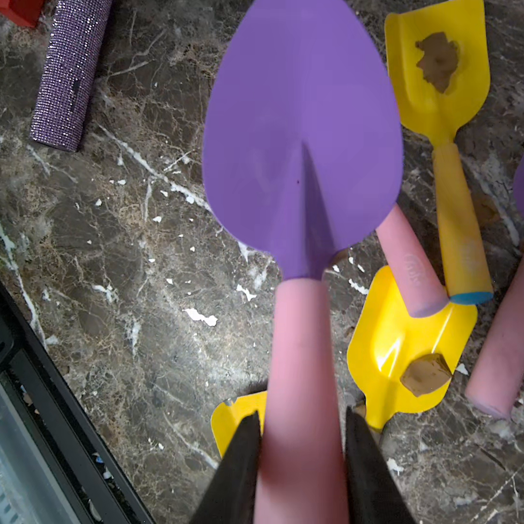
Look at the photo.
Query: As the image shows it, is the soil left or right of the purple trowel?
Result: right
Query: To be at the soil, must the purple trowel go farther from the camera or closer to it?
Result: farther
